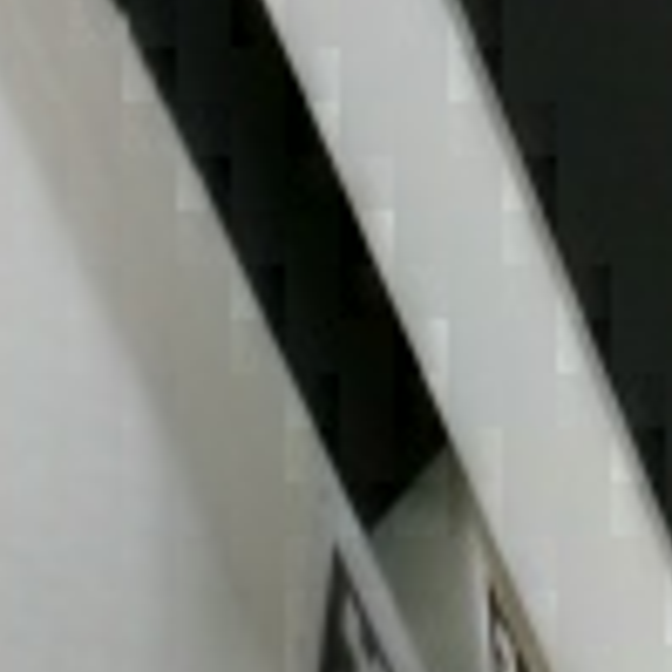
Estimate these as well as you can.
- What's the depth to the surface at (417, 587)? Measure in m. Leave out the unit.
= 0.160
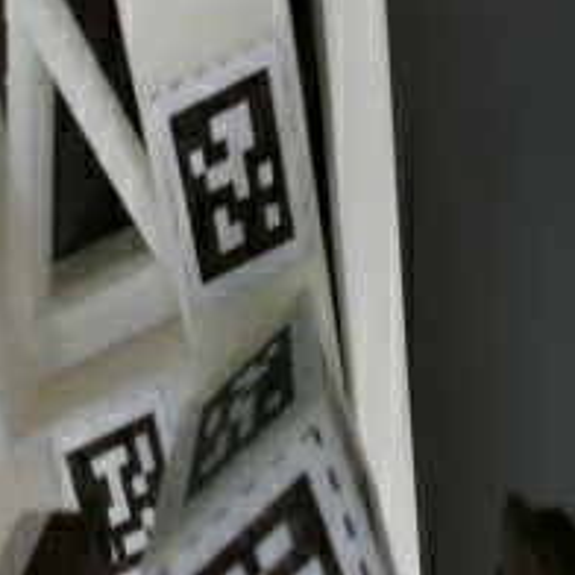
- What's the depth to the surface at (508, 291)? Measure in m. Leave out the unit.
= 0.212
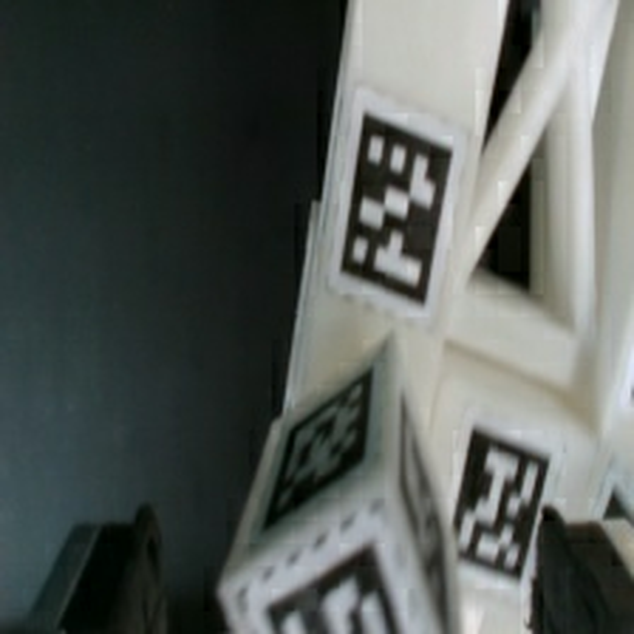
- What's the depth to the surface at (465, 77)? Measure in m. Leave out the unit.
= 0.094
